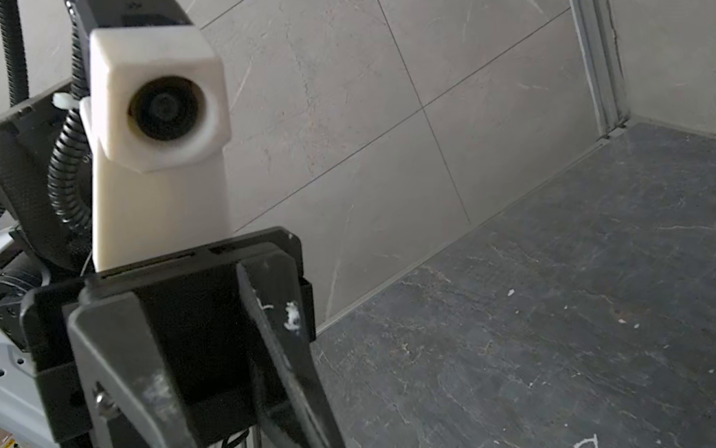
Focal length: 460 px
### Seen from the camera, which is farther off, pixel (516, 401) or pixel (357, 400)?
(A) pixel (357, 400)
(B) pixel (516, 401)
(A) pixel (357, 400)

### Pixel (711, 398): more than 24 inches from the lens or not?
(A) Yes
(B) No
(B) No

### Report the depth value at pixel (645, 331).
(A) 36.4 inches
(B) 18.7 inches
(B) 18.7 inches

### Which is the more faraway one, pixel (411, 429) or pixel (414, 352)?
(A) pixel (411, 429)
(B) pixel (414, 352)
(B) pixel (414, 352)

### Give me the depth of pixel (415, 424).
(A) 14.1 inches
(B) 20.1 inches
(B) 20.1 inches

